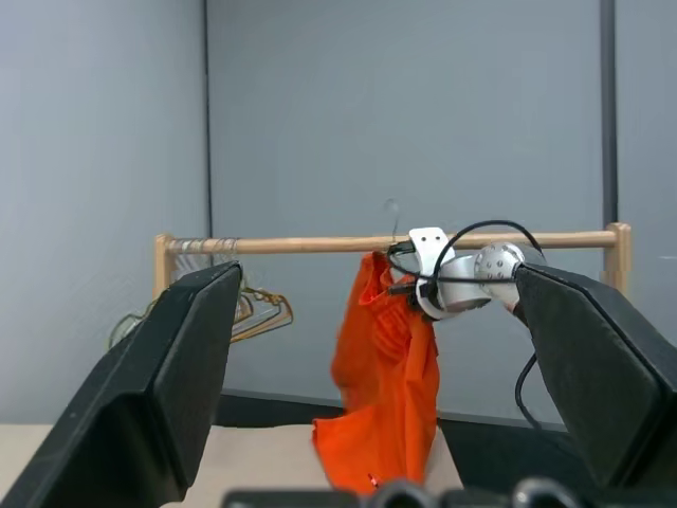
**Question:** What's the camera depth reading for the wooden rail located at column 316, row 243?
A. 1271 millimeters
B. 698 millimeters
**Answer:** B

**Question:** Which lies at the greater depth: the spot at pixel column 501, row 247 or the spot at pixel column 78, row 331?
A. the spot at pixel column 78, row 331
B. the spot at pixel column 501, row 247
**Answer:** A

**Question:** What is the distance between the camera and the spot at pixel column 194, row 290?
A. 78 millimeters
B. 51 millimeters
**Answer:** A

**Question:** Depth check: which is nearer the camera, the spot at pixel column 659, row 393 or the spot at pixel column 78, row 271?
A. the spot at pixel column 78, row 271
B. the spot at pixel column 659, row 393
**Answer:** B

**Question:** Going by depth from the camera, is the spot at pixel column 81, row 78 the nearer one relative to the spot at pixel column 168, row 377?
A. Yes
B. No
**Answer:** B

